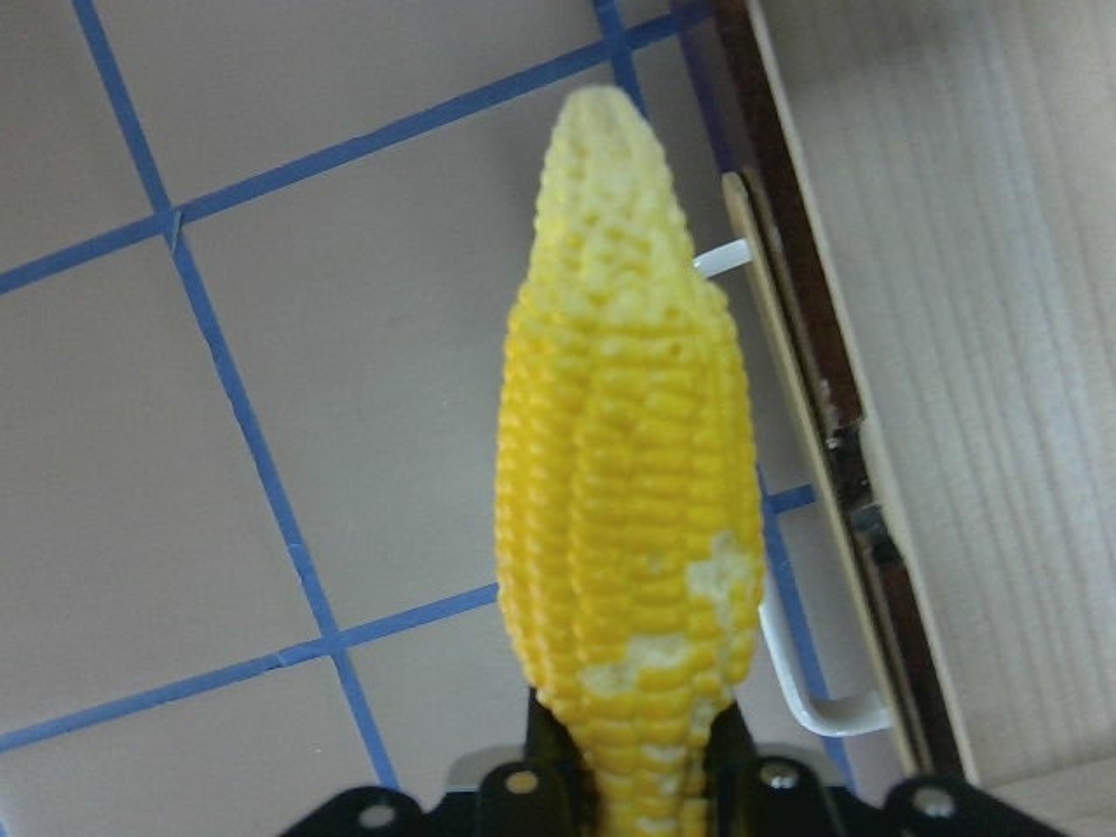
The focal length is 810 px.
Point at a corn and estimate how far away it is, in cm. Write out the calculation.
Position in the image: (630, 541)
Endpoints: (498, 466), (752, 458)
Apparent size = √((752 - 498)² + (466 - 458)²) = 254 px
Real size ≈ 3.9 cm
Distance from the camera = focal length · real size / apparent size = 810 · 3.9 / 254 = 12.4 cm
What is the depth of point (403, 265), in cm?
40.7
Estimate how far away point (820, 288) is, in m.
0.221
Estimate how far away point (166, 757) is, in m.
0.461
